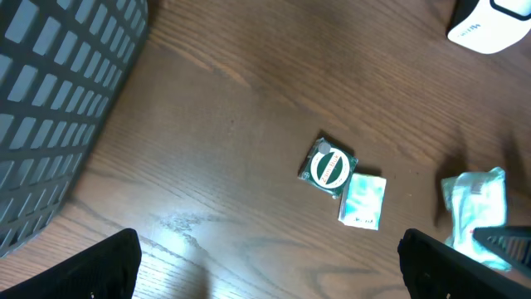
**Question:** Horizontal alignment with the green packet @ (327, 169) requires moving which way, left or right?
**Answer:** right

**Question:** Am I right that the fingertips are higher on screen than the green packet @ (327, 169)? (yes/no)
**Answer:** no

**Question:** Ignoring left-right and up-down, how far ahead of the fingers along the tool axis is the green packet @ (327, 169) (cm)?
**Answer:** 25.6 cm

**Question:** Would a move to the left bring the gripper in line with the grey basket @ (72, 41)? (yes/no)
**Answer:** yes

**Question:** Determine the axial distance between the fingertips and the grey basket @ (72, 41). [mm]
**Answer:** 158 mm

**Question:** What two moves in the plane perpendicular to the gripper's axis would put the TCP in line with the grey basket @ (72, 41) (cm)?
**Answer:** left 15.6 cm and up 5.7 cm

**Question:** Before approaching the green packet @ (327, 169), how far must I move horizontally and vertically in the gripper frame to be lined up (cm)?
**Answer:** right 8.3 cm and down 11.8 cm

